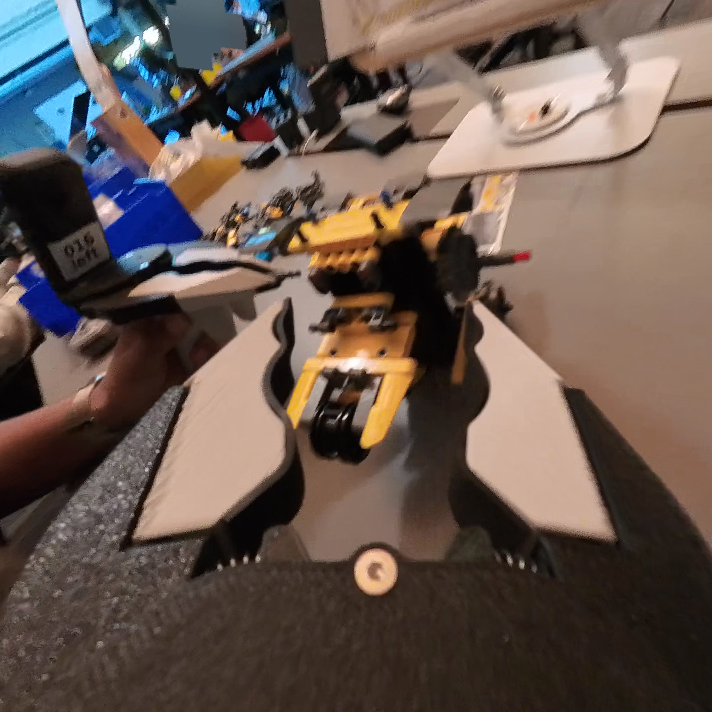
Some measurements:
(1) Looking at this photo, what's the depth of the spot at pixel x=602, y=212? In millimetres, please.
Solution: 268 millimetres
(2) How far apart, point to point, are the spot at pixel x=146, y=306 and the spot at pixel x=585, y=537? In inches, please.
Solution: 10.2 inches
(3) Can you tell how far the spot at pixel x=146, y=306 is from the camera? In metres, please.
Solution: 0.245 metres
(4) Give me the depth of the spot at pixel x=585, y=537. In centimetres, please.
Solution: 5.9 centimetres
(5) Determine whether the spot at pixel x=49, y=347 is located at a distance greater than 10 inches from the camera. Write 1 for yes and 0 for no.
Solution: 1
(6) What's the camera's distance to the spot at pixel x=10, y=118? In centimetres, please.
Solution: 471.1 centimetres
